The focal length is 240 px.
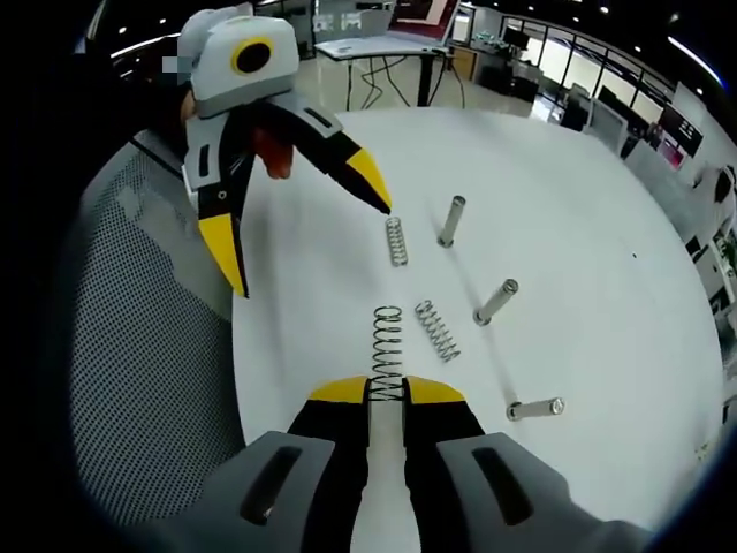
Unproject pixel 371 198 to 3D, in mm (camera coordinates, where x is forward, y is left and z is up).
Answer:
(165, 5, 51)

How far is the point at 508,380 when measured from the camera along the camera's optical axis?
168mm

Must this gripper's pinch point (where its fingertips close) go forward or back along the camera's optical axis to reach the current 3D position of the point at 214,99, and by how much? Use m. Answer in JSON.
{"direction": "back", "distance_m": 0.028}

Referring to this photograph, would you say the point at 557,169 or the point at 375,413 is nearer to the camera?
the point at 375,413

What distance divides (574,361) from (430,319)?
160 mm

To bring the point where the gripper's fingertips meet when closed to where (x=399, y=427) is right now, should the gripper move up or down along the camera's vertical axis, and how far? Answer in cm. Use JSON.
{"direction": "down", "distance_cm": 5.1}

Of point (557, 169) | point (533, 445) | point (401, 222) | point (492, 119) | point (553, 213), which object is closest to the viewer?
point (533, 445)

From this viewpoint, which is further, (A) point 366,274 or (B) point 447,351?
(A) point 366,274

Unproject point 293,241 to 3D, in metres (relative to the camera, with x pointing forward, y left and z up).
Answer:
(0.242, 0.088, 0.032)

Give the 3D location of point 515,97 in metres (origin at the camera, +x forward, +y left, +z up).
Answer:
(3.035, -2.474, 3.158)

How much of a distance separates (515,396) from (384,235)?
0.647ft

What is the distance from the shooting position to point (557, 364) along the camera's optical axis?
17.1 centimetres

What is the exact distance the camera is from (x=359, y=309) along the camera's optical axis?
20.3 cm

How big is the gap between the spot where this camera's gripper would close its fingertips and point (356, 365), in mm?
56

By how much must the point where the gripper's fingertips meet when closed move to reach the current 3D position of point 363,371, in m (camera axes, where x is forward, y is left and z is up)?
(0.049, 0.015, -0.013)

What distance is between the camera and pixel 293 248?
0.778 ft

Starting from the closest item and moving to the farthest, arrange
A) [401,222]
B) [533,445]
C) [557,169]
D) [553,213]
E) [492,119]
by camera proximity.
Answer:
[533,445] → [401,222] → [553,213] → [557,169] → [492,119]

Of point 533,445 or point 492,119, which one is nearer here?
point 533,445

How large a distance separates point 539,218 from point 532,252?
2.95 inches

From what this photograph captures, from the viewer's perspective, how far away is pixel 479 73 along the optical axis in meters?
3.086

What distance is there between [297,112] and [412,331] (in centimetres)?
19.1

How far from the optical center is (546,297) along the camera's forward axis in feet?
0.691

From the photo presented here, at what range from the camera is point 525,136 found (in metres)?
0.436

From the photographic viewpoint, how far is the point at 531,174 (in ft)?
1.111

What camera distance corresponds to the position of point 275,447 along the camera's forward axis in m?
0.049

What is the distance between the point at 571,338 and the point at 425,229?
197 millimetres

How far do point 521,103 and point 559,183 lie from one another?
4.413 metres
